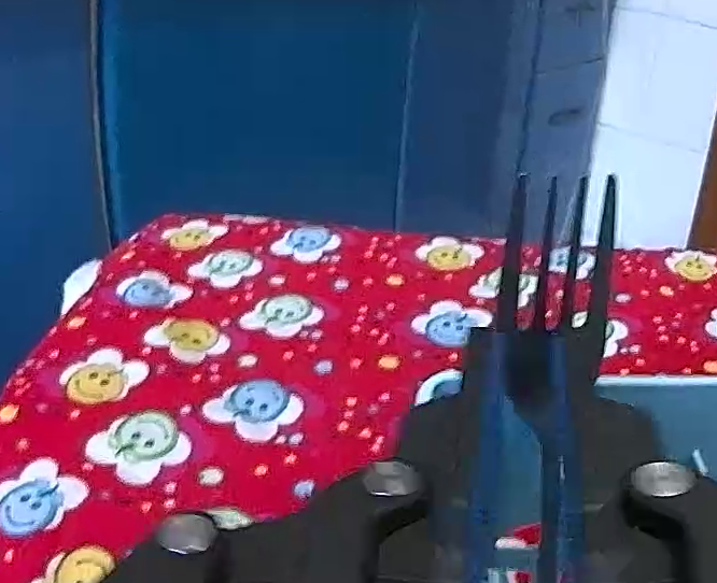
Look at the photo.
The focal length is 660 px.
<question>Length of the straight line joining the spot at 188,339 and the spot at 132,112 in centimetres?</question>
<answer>~36.9 cm.</answer>
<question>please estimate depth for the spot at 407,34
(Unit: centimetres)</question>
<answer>~86.2 cm.</answer>
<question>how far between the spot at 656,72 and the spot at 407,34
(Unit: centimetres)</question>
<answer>~81.1 cm.</answer>
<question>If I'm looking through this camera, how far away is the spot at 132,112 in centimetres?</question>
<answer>~60.6 cm.</answer>
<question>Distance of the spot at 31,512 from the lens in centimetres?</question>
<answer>~21.9 cm.</answer>
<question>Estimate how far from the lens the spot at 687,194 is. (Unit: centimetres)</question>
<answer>~142.8 cm.</answer>
